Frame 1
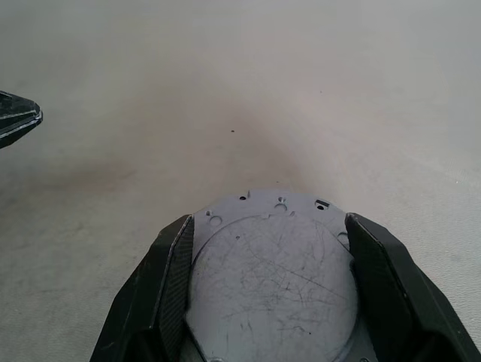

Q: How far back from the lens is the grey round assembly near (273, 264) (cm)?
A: roughly 9.1 cm
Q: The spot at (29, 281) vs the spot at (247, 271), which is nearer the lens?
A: the spot at (247, 271)
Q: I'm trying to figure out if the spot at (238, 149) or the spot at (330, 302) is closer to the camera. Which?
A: the spot at (330, 302)
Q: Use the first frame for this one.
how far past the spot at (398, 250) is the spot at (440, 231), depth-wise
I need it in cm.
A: roughly 4.4 cm
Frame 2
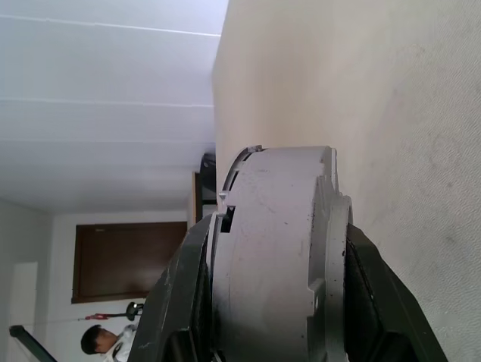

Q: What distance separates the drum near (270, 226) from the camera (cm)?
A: roughly 7.2 cm
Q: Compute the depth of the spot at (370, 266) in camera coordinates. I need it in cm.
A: roughly 7.0 cm
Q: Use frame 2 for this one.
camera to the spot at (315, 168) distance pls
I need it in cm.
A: roughly 8.0 cm
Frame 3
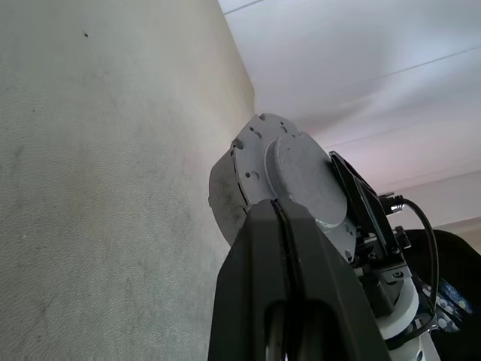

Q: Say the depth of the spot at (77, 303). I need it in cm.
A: roughly 12.8 cm
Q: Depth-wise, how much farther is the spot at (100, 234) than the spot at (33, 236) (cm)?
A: roughly 3.5 cm
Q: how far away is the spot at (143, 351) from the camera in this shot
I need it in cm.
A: roughly 15.8 cm
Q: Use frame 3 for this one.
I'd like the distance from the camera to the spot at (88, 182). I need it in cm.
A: roughly 15.6 cm
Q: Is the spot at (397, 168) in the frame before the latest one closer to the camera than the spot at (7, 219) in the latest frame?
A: no
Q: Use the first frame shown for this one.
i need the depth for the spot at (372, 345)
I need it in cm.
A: roughly 7.7 cm
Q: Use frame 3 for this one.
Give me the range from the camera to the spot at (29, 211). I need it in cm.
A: roughly 12.0 cm
